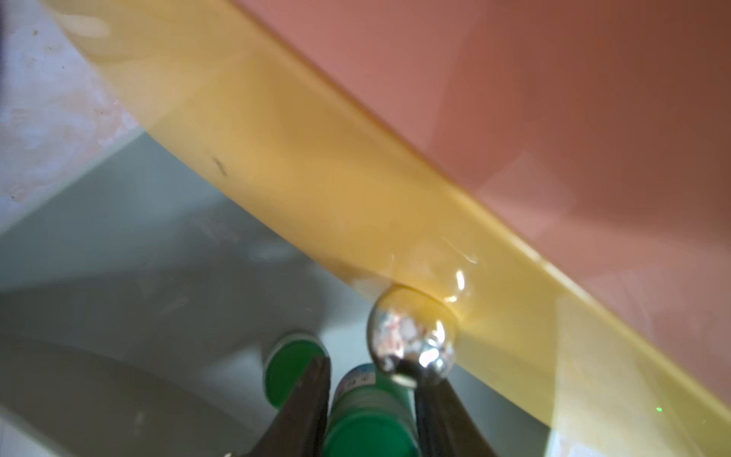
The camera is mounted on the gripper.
depth to the spot at pixel (150, 198): 0.106 m
camera depth of the spot at pixel (302, 369): 0.116 m
measured depth of the spot at pixel (73, 92): 0.174 m
